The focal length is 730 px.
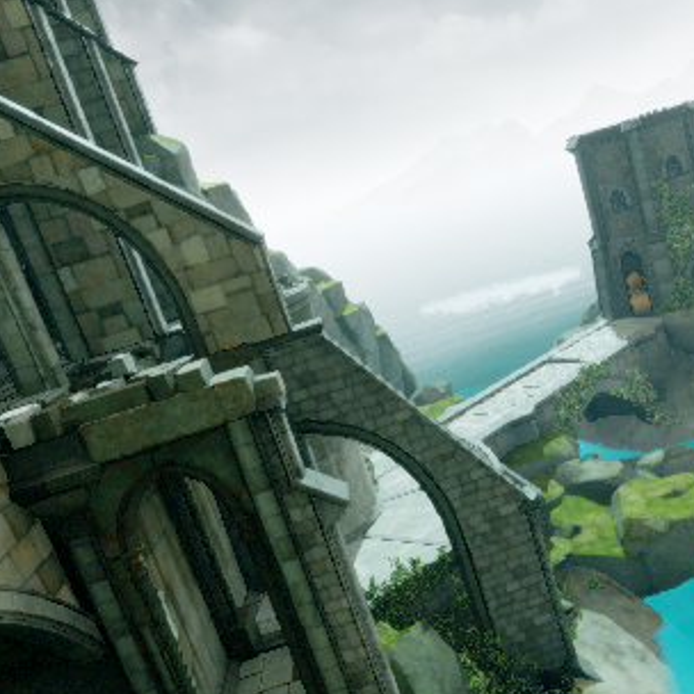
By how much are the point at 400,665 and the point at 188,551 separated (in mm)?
5795

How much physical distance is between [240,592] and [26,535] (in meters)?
9.11

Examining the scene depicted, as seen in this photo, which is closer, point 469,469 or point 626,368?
point 469,469

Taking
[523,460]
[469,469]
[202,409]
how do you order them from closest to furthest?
[202,409] < [469,469] < [523,460]

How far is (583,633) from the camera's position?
2110 centimetres

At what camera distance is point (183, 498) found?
1824 cm

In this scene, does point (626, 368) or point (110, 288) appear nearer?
point (110, 288)

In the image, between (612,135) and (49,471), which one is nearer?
(49,471)

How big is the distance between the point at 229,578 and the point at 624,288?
26.3 metres

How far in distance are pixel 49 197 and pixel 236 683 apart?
39.4 feet

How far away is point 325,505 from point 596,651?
1161 cm

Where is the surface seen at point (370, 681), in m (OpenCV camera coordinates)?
(0.55, 6.71, 14.63)

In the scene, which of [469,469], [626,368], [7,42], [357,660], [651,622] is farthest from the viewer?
[626,368]

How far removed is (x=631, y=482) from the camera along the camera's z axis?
24754 millimetres

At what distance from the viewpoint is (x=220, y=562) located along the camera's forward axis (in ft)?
67.7

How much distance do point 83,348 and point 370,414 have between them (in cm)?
897

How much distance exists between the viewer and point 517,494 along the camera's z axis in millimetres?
18074

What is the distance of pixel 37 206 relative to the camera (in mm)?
20896

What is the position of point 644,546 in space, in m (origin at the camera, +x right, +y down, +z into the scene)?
(9.65, 6.44, 22.47)

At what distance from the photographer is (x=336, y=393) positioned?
57.6 feet

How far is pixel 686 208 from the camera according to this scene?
3466cm

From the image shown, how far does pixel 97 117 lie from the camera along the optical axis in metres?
24.5

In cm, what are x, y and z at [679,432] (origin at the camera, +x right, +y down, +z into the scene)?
(1595, 411, 3320)
